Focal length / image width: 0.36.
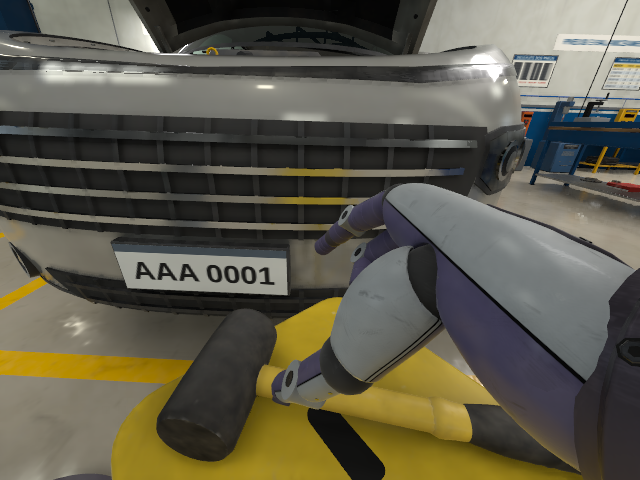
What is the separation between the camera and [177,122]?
48.5 cm

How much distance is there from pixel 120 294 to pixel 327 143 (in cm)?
68.0

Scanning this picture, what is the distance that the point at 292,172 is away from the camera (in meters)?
0.491

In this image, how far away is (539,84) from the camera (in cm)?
553.6

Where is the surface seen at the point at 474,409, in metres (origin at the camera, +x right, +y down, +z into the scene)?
(0.117, 0.128, 0.190)

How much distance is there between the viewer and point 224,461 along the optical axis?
0.178 metres

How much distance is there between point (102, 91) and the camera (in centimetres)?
50.2

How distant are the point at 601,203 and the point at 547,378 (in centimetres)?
493.4

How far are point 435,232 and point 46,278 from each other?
113.5 centimetres

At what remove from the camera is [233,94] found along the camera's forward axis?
49.7cm

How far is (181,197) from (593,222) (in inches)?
148.73

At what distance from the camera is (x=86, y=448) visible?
72.1cm

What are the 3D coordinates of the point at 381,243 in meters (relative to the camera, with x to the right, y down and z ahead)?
(0.040, 0.002, 0.161)

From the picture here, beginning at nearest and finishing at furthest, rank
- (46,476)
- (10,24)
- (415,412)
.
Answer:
(415,412), (46,476), (10,24)

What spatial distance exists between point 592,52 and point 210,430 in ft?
28.668

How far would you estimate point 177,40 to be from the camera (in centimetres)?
148.5

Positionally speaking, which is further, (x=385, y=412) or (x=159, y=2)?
(x=159, y=2)

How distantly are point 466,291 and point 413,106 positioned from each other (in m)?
0.565

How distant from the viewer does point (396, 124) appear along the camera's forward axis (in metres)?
0.504

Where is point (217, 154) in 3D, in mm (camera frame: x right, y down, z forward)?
(-200, -167, 488)

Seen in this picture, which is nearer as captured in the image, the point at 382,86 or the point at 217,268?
the point at 382,86

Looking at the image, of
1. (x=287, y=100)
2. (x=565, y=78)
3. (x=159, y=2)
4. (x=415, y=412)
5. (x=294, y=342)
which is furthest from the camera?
(x=565, y=78)

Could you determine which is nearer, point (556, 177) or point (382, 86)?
point (382, 86)
